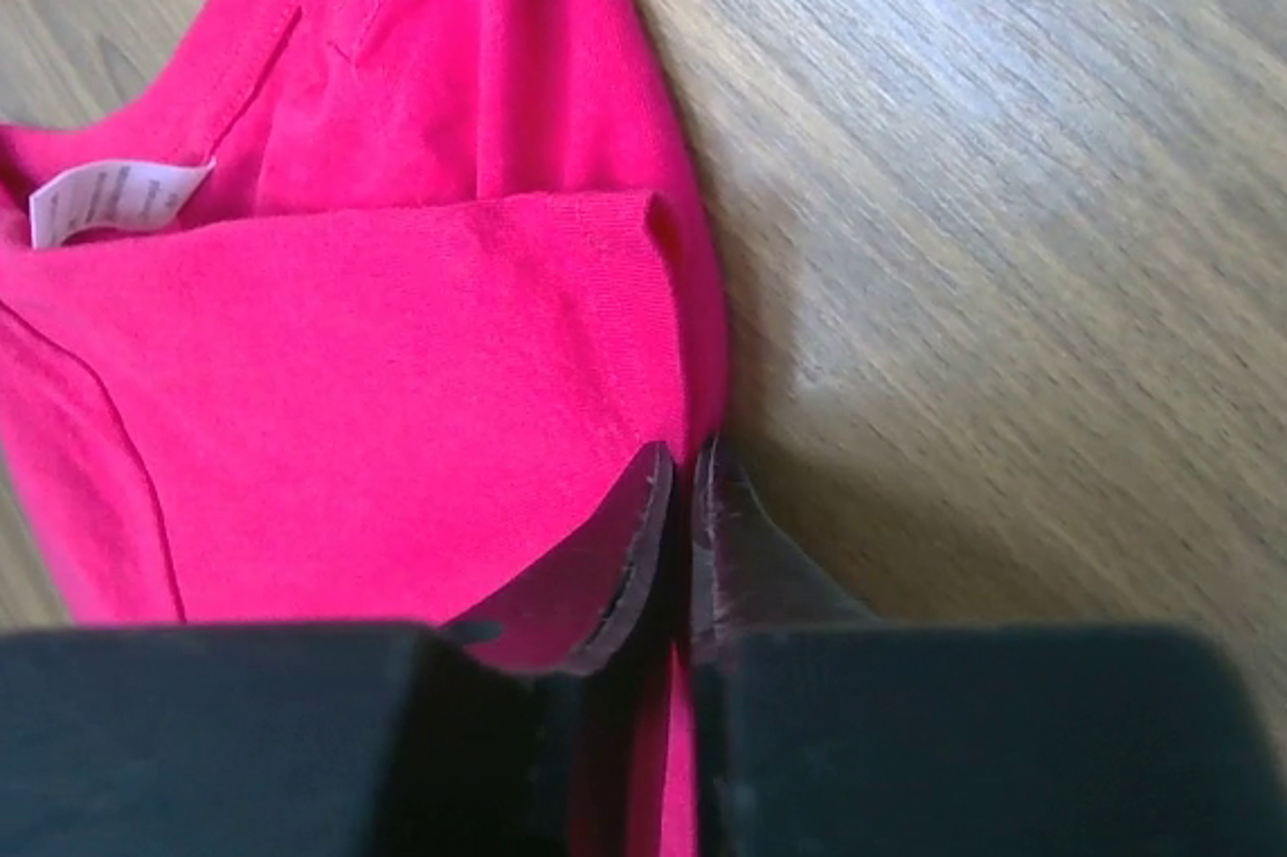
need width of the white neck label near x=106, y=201 ~1.6 centimeters
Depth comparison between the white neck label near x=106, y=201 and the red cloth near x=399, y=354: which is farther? the white neck label
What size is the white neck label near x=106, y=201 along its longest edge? ~3.8 centimeters
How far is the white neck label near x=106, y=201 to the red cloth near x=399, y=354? ~9.2 centimeters
